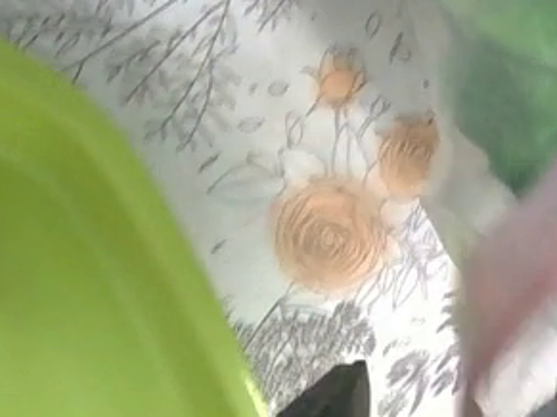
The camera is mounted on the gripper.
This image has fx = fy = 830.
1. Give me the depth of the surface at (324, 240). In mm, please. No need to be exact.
299 mm.
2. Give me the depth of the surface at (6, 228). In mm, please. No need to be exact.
281 mm.
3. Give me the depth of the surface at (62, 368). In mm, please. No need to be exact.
287 mm.
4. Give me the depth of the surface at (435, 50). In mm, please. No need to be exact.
294 mm.
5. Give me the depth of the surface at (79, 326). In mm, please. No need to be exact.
286 mm.
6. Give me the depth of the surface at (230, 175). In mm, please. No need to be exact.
292 mm.
